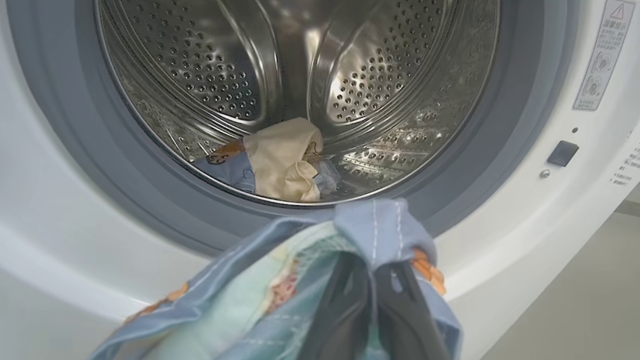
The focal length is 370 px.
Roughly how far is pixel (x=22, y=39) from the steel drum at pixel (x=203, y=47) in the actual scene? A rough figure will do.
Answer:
My estimate is 16 in.
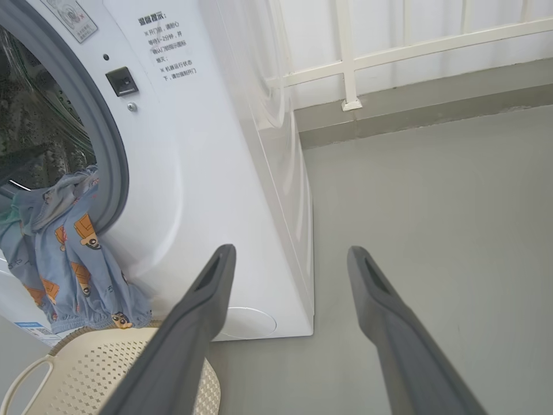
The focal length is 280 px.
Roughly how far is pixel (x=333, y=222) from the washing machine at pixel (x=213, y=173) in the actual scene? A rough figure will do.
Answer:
My estimate is 18 in.
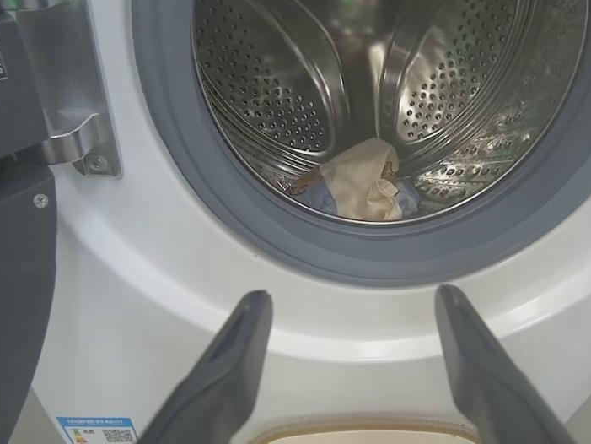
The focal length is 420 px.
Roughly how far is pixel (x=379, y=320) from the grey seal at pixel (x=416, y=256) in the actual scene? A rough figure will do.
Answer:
My estimate is 3 in.
